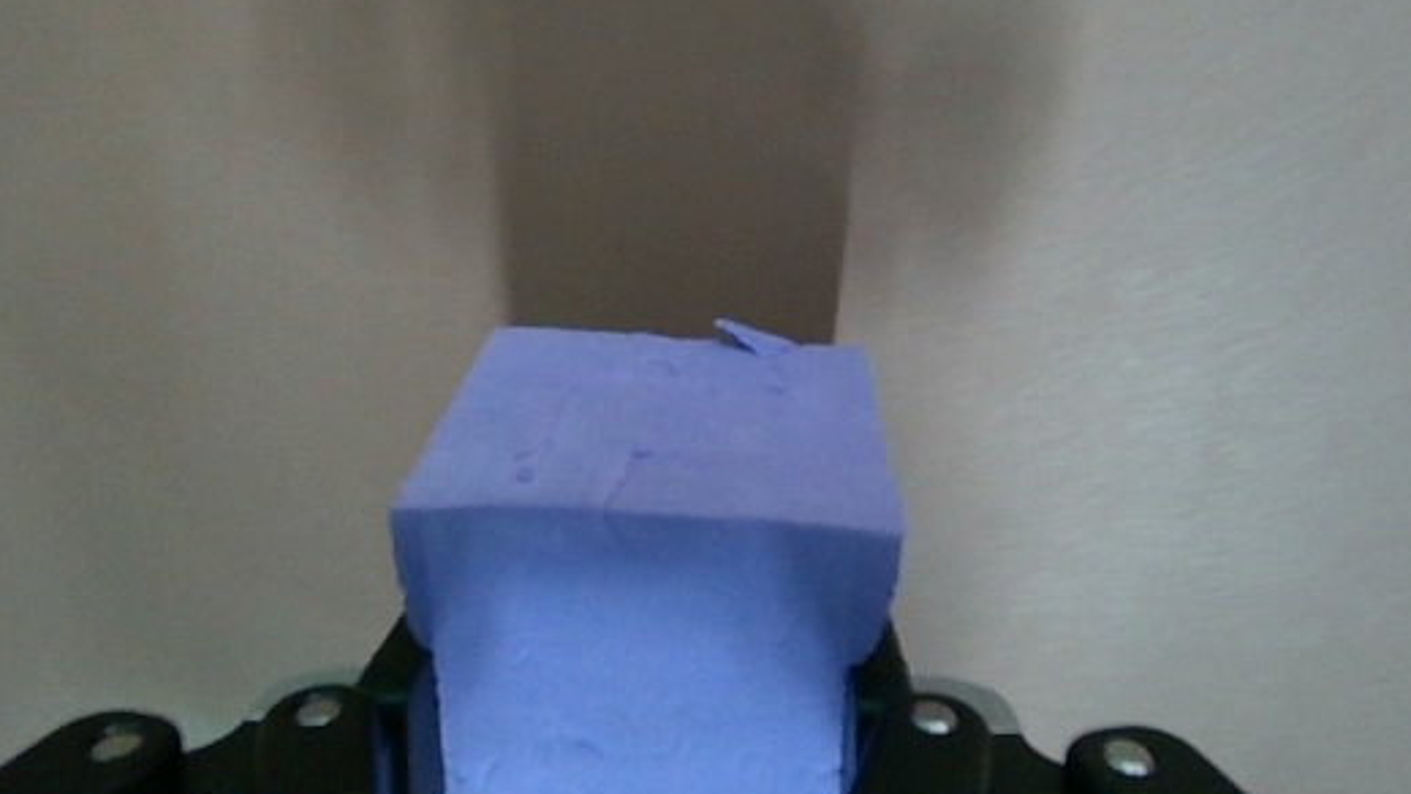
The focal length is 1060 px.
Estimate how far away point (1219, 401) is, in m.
0.192
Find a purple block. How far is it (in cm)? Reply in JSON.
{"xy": [648, 531], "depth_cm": 11.9}
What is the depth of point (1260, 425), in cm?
19.1
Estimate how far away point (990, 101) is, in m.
0.184
